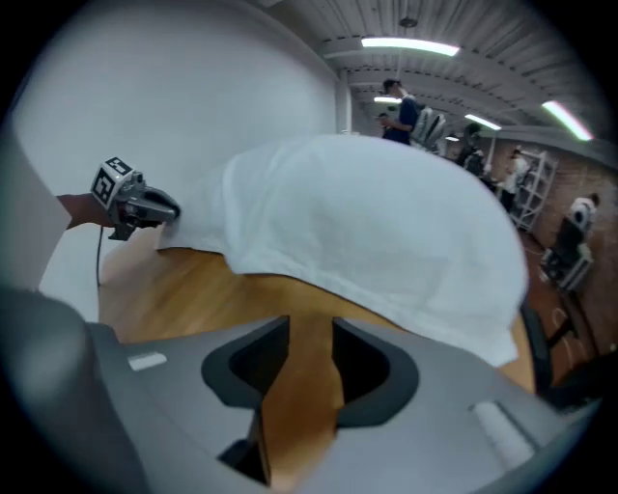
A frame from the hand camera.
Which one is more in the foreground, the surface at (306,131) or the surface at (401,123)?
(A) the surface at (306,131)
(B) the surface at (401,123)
B
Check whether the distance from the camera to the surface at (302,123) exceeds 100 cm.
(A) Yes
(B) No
A
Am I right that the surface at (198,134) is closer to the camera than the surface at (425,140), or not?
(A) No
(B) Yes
B
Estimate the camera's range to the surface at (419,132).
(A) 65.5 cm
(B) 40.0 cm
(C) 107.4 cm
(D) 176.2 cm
C
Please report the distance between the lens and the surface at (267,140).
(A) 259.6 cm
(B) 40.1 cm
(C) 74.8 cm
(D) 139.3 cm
D
